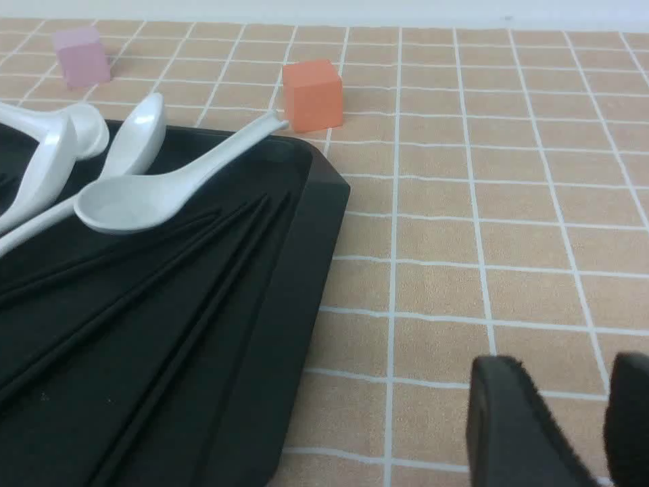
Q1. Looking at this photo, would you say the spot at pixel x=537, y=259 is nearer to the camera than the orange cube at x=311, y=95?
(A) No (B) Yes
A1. B

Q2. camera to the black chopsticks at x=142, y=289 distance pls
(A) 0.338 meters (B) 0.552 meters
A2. A

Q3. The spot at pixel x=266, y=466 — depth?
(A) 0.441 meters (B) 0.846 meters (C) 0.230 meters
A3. C

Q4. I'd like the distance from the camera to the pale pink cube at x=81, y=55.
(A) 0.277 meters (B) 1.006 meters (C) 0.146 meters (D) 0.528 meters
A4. D

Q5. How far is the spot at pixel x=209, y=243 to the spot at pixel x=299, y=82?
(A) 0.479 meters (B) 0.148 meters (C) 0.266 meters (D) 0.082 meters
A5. B

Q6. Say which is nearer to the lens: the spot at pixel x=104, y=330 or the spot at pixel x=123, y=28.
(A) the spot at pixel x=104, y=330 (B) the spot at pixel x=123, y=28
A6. A

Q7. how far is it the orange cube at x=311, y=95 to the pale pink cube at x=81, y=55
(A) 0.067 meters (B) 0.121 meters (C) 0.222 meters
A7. C

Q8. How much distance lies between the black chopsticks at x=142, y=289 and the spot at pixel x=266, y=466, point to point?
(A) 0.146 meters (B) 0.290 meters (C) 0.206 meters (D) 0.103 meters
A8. A

